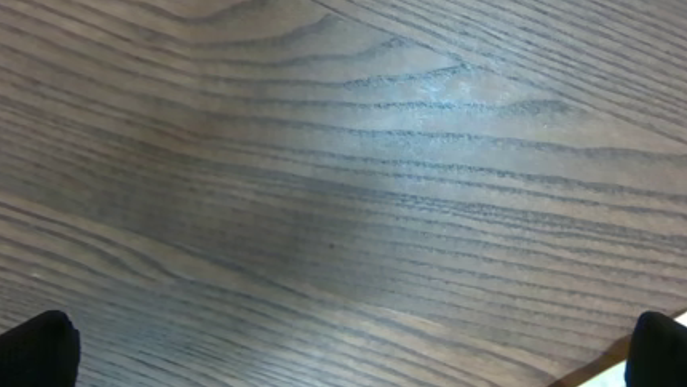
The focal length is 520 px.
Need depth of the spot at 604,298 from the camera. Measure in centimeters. Around 26 centimeters.
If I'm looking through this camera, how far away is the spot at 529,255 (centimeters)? It's roughly 25 centimeters from the lens.
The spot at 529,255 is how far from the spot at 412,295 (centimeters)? About 6 centimeters, straight-line.
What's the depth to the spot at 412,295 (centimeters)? 25 centimeters or so.
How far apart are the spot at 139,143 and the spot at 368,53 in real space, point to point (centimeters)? Estimated: 11 centimeters.
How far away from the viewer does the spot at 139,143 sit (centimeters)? The camera is 23 centimeters from the spot at 139,143.
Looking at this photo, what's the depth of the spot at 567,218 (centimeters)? Roughly 25 centimeters from the viewpoint.
